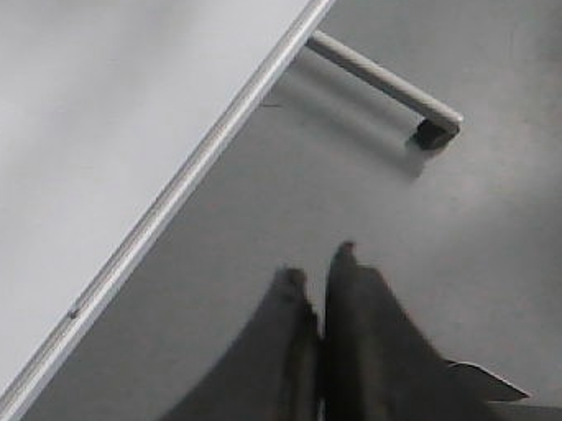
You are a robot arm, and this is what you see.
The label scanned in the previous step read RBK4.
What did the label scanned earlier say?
The label scanned earlier said RBK4.

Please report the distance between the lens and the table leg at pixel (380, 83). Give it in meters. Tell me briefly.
It's 1.26 m away.

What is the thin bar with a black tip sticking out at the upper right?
It looks like a metal leg with a black foot on its end.

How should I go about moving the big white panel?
Hold its frame and move it slowly.

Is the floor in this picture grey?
Yes, the floor is grey.

